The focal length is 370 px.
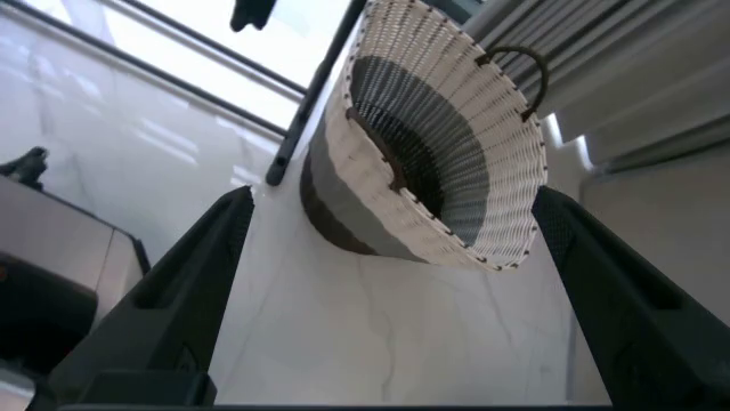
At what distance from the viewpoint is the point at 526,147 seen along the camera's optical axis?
0.835 m

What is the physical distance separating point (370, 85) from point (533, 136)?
1.317 feet

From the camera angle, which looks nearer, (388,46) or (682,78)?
(388,46)

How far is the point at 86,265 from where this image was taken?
54.9 cm

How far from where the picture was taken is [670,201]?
1340mm

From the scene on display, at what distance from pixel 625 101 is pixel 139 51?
1565 millimetres

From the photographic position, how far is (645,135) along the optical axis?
1422 millimetres

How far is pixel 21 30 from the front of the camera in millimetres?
744

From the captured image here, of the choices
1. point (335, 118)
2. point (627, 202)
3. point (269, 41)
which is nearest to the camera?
point (335, 118)

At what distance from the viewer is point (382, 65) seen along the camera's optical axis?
2.891ft

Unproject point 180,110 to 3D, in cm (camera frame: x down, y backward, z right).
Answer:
(-22.5, -86.5, -42.9)

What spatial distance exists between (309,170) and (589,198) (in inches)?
50.99

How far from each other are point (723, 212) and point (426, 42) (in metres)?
1.183

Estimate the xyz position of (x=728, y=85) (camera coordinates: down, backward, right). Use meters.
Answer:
(-0.394, -1.191, 1.198)

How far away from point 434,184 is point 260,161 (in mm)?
487

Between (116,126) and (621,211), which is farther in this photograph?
(621,211)

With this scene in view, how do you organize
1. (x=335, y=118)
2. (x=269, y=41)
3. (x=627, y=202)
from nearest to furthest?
(x=335, y=118)
(x=269, y=41)
(x=627, y=202)

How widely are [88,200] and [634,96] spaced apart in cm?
167.6

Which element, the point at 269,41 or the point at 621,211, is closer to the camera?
the point at 269,41

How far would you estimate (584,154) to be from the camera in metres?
1.589

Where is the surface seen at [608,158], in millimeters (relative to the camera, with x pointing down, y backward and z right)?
(-200, -1536, 1035)

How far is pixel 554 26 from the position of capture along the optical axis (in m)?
1.131

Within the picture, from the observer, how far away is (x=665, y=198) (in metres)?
1.358
